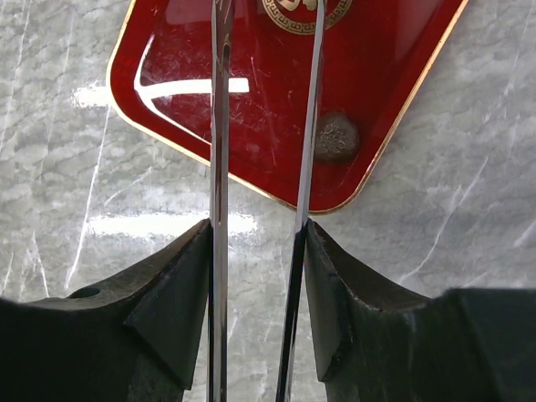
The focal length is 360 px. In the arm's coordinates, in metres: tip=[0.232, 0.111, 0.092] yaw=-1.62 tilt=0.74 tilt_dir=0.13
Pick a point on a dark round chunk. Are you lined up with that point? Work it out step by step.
Dark round chunk: pixel (337, 144)
Spot straight below the gripper: (280, 199)
Error right in the image ~ 0.032 m
Error up in the image ~ 0.032 m
Image right, in the arm's axes = (cos(yaw), sin(yaw)) = (cos(-1.62), sin(-1.62)) = (-0.049, -0.999)
Image up, in the arm's axes = (-sin(yaw), cos(yaw)) = (0.999, -0.049)
Move = error right * image right + error up * image up = 0.032 * (-0.049, -0.999) + 0.032 * (0.999, -0.049) = (0.030, -0.034) m
Goal = tip + move = (0.232, 0.111) + (0.030, -0.034) = (0.262, 0.077) m
Length of the move = sqrt(0.030**2 + (-0.034)**2) = 0.045 m
Lined up (within 0.02 m)? 0.045 >= 0.02, so no
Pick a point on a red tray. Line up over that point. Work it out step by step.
Red tray: pixel (392, 16)
Spot straight below the gripper: (280, 199)
Error right in the image ~ 0.062 m
Error up in the image ~ 0.104 m
Image right, in the arm's axes = (cos(yaw), sin(yaw)) = (cos(-1.62), sin(-1.62)) = (-0.049, -0.999)
Image up, in the arm's axes = (-sin(yaw), cos(yaw)) = (0.999, -0.049)
Move = error right * image right + error up * image up = 0.062 * (-0.049, -0.999) + 0.104 * (0.999, -0.049) = (0.101, -0.067) m
Goal = tip + move = (0.232, 0.111) + (0.101, -0.067) = (0.333, 0.044) m
Length of the move = sqrt(0.101**2 + (-0.067)**2) = 0.121 m
Already lined up (within 0.02 m)? 0.121 >= 0.02, so no
